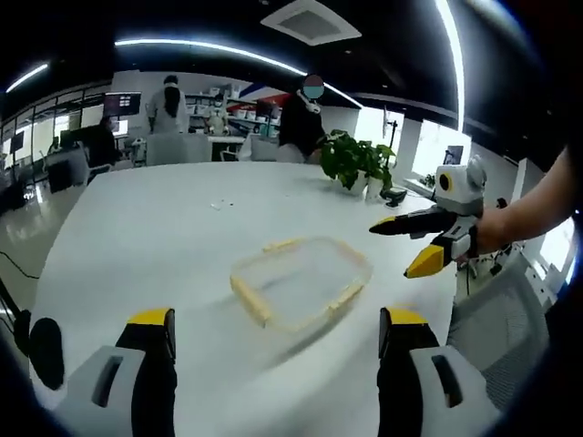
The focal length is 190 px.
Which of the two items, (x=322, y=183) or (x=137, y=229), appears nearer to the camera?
(x=137, y=229)

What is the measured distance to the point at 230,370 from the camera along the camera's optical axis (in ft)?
0.489

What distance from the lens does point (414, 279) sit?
34.4 cm

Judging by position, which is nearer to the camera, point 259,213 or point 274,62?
point 259,213

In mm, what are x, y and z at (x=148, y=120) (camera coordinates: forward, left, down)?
(1831, 1854, -1335)

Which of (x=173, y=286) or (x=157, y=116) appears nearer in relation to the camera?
(x=173, y=286)

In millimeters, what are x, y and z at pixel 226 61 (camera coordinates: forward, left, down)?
(3547, 1578, -4116)

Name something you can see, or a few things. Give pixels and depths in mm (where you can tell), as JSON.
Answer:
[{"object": "potted plant", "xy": [351, 159], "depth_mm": 770}, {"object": "clear plastic container", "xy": [301, 289]}, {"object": "white table", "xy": [137, 228], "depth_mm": 329}, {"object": "grey mesh chair", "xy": [496, 337]}]

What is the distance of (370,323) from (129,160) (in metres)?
3.560

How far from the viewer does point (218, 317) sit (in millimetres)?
209

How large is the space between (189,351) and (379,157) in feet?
3.052

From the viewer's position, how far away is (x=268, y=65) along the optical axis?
3.900 metres

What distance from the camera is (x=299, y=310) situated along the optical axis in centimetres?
24.5

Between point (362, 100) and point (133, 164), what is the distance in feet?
21.360

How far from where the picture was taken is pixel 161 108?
1767mm

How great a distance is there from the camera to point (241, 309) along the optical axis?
22.9 centimetres

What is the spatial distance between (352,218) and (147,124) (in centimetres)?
288.5

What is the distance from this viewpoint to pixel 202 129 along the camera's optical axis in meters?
4.286
